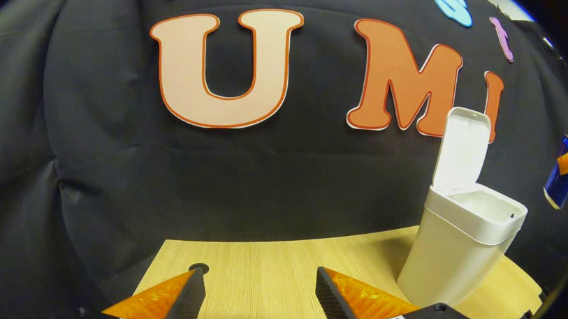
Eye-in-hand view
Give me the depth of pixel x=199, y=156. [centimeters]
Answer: 45.7 cm
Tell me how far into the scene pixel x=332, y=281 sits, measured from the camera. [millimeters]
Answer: 108 mm
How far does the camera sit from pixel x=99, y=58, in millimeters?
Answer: 317 mm
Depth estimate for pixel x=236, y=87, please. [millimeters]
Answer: 416 mm
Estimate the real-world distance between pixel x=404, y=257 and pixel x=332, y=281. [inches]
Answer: 24.0 in
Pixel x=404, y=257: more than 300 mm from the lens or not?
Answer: yep
